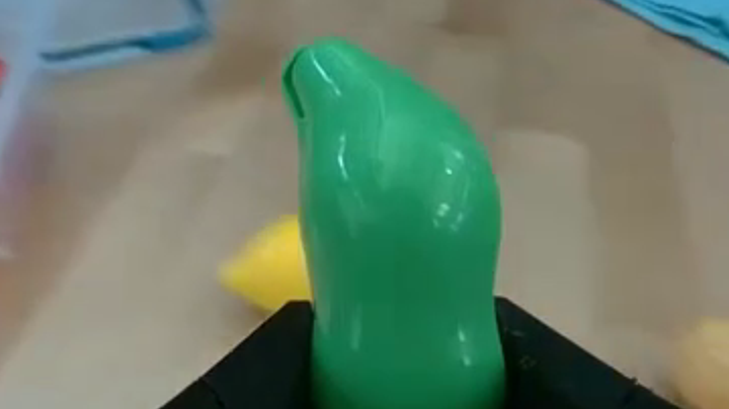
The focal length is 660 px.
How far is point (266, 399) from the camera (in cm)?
7.2
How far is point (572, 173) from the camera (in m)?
0.341
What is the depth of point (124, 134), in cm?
37.2
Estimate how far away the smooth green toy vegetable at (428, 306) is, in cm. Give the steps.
Real span ~ 2.2 cm
Endpoints: (316, 312), (492, 303)
Span in the image = sqrt((492 - 316)**2 + (312 - 303)**2) = 176 px
Distance = focal length * real span / span in the image = 660 * 2.2 / 176 = 8.3 cm
